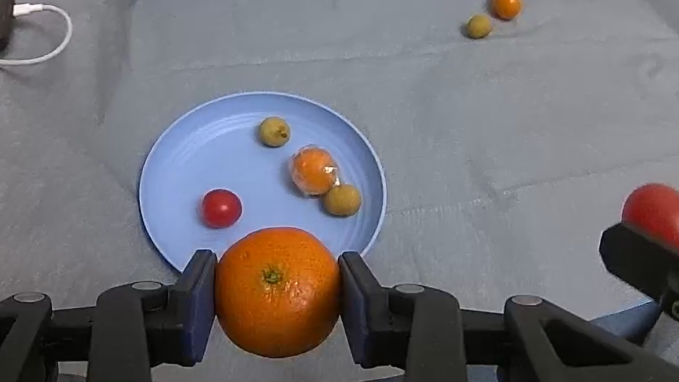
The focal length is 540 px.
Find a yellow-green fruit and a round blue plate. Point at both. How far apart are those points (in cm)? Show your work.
Yellow-green fruit: at (273, 131), depth: about 47.1 cm
Round blue plate: at (213, 147), depth: about 47.3 cm
Gap across the image: about 5.5 cm
Depth gap = 47.3 - 47.1 = 0.2 cm
Straight-line distance = sqrt(gap across the image^2 + depth gap^2) = sqrt(5.5^2 + 0.2^2) = 5.5 cm
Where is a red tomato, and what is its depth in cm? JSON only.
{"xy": [659, 210], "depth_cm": 14.3}
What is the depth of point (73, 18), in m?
0.439
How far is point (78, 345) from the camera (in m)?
0.093
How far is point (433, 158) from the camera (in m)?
0.485
